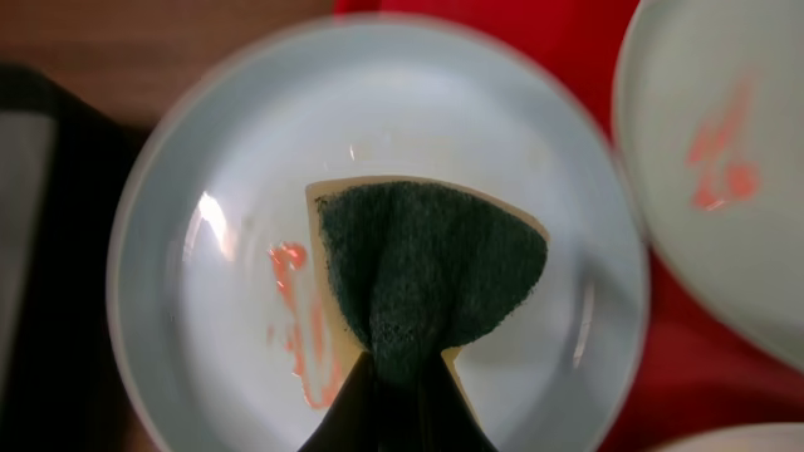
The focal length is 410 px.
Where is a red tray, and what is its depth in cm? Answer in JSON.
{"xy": [710, 384], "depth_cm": 15.8}
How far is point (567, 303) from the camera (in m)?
0.17
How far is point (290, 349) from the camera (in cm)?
17.2
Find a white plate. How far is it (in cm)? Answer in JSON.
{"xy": [361, 98], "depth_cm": 17.7}
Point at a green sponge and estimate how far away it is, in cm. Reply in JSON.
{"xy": [436, 258], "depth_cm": 9.6}
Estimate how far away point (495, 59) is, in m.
0.17
